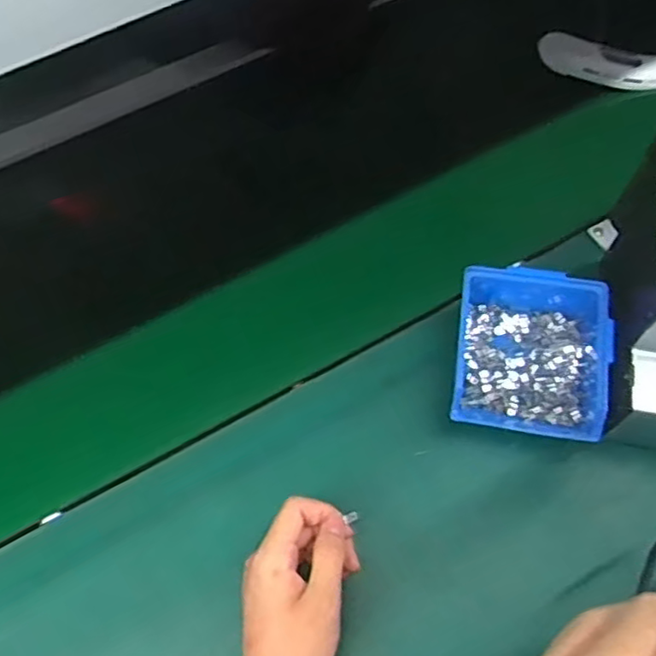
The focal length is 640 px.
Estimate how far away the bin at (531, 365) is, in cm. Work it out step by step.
Edges: (531, 268), (532, 435)
Actual span ≈ 14.5 cm
Span in the image = √((532 − 531)² + (435 − 268)²) = 167 px
Distance = focal length × actual span / span in the image = 640 × 14.5 / 167 = 55.6 cm
